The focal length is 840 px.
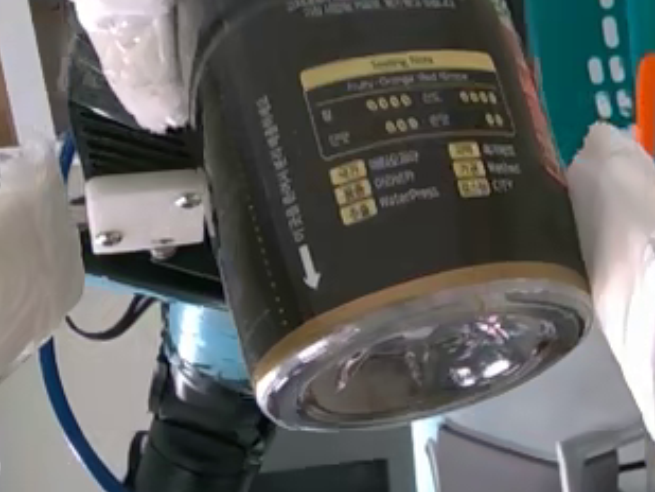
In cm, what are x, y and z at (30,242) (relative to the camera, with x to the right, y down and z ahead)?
(-3.7, -0.1, 10.7)

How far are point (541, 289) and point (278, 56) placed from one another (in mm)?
59

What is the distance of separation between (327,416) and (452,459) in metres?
1.735

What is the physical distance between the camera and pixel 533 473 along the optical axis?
163.4 centimetres

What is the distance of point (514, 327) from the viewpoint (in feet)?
0.441

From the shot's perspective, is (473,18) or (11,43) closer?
(473,18)

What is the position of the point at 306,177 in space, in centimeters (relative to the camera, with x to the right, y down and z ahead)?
(-0.3, -1.1, 13.3)

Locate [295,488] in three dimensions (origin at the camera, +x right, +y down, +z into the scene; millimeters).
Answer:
(-99, 785, 2769)

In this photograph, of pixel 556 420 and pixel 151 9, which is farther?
pixel 556 420

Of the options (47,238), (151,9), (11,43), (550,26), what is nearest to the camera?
(47,238)

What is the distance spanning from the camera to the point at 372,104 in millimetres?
134

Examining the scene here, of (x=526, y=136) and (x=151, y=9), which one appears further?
(x=151, y=9)

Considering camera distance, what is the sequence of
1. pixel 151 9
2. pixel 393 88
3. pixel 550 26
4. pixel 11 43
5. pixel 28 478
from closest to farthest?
pixel 393 88 < pixel 151 9 < pixel 550 26 < pixel 11 43 < pixel 28 478

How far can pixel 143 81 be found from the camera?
0.193m

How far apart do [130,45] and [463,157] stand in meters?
0.089

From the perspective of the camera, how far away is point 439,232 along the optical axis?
125 mm

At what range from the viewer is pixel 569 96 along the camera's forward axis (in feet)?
2.298

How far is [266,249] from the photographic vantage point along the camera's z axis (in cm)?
13.5

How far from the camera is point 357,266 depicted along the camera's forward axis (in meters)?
0.125

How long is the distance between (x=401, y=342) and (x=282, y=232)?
25 millimetres

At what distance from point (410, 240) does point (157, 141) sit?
0.410 feet

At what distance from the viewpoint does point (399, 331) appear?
127 mm

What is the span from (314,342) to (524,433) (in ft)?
5.303
